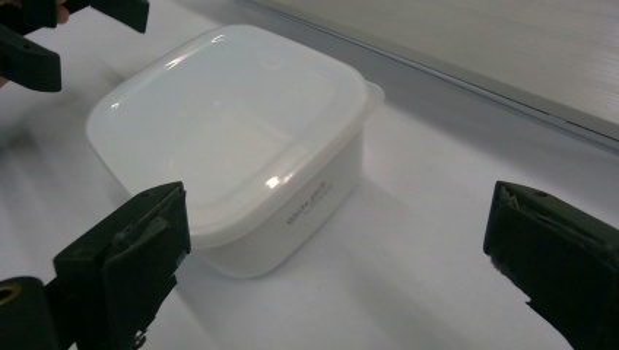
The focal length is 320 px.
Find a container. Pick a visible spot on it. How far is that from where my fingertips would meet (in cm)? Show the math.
Where the fingertips would meet: pixel (334, 193), depth ≈ 11.2 cm
Container: pixel (251, 159), depth ≈ 13.0 cm
Ahead = object depth - fingertip depth = 13.0 - 11.2 = 1.8 cm
Right of the fingertips ≈ -3.2 cm
Down from the fingertips ≈ -1.3 cm
Total distance = √(ahead² + right² + down²) = √(1.8² + (-3.2)² + (-1.3)²) = 3.9 cm
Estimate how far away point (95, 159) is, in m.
0.238
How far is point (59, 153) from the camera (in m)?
0.248
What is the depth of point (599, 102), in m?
0.178
